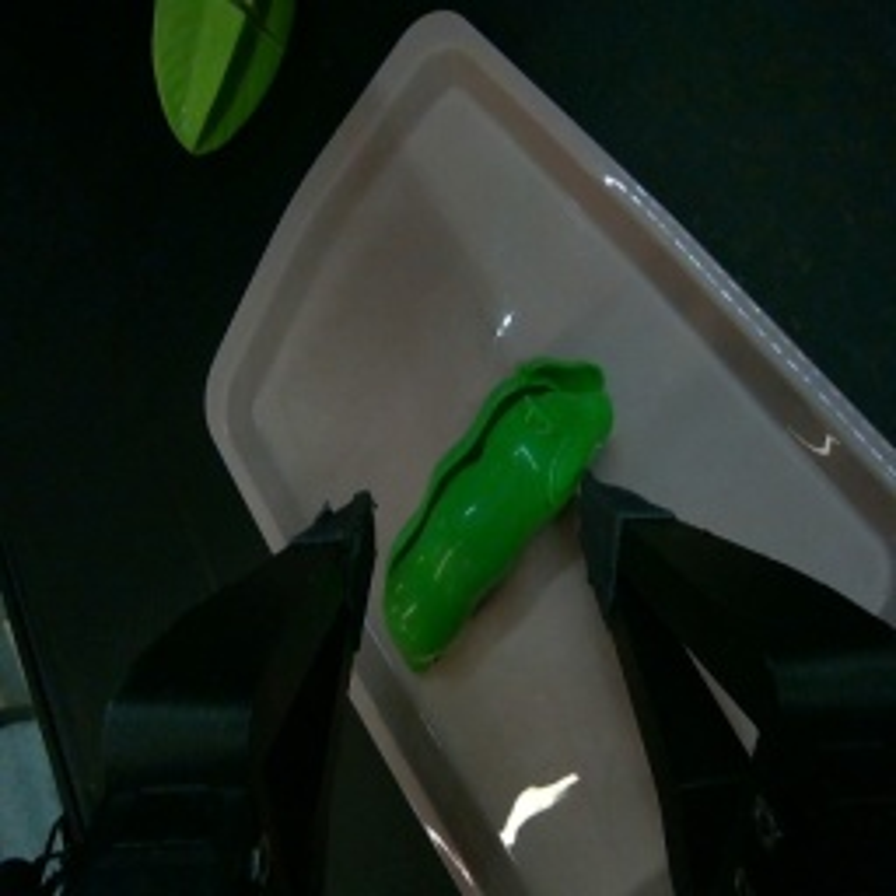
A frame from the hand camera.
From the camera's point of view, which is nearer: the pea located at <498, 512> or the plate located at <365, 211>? the pea
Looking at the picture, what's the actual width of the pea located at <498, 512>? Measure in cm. 2.9 centimetres
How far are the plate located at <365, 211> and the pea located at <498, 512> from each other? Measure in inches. 4.2 inches
